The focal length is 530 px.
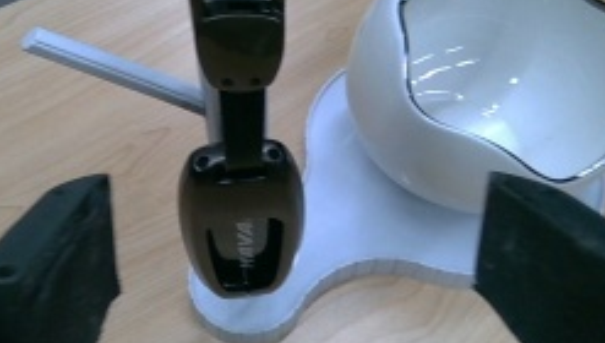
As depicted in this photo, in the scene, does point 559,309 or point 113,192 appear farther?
point 113,192

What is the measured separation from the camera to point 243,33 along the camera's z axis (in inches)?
4.84

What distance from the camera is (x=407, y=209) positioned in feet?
0.945

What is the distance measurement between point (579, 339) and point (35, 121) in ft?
1.069

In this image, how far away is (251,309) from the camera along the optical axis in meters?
0.246

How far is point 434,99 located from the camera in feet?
1.053

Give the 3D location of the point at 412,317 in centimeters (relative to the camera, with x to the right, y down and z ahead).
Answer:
(5.3, 7.1, 26.7)

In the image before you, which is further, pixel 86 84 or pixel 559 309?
pixel 86 84

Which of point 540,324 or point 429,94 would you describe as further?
point 429,94

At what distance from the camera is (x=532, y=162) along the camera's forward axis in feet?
0.981

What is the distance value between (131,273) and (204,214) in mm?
126

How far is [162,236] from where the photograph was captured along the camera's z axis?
0.281m

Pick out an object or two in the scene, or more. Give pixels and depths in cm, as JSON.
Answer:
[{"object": "white bowl", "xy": [505, 67], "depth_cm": 31.2}, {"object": "side peg", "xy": [113, 72], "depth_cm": 14.0}, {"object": "glossy dark fob", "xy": [236, 214], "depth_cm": 16.5}]

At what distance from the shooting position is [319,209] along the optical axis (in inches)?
11.21

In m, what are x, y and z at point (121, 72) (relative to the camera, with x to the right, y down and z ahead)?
(-0.050, -0.027, 0.141)

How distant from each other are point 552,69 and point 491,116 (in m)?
0.039

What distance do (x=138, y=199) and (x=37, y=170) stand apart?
0.218ft

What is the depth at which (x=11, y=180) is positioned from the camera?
0.967ft
